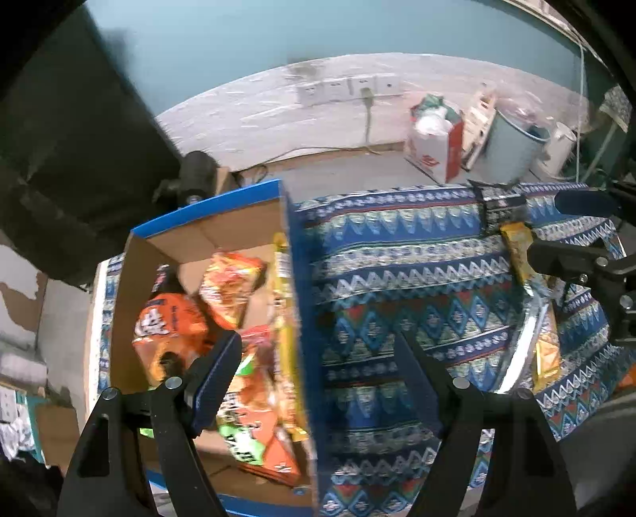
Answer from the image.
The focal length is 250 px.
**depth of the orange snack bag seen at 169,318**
0.235 m

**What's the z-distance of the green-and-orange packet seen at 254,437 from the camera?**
0.186 m

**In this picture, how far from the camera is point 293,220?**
0.233 m

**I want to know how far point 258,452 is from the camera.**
0.179 m

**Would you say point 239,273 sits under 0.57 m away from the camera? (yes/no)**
yes

